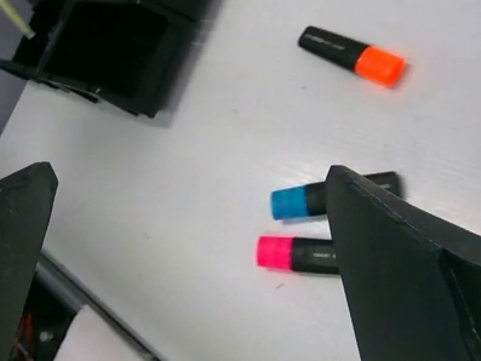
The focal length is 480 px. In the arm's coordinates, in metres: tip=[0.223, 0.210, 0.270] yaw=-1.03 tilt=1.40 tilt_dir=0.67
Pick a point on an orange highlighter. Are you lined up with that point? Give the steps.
Orange highlighter: pixel (377, 64)
Spot straight below the gripper: (420, 281)
Gap right in the picture ≈ 0.005 m (measured in the arm's xy plane; from this camera angle, the point appears left of the landing spot)
Gap up in the picture ≈ 0.169 m
Picture right, in the arm's axes = (cos(yaw), sin(yaw)) = (cos(-1.03), sin(-1.03)) = (0.515, -0.857)
Picture up, in the arm's axes = (-sin(yaw), cos(yaw)) = (0.857, 0.515)
Move = gap right × picture right + gap up × picture up = 0.005 × (0.515, -0.857) + 0.169 × (0.857, 0.515) = (0.147, 0.083) m
Goal = tip + move = (0.223, 0.210) + (0.147, 0.083) = (0.370, 0.293) m
Length of the move = √(0.147² + 0.083²) = 0.169 m
Lined up (within 0.02 m)? 0.169 ≥ 0.02, so no
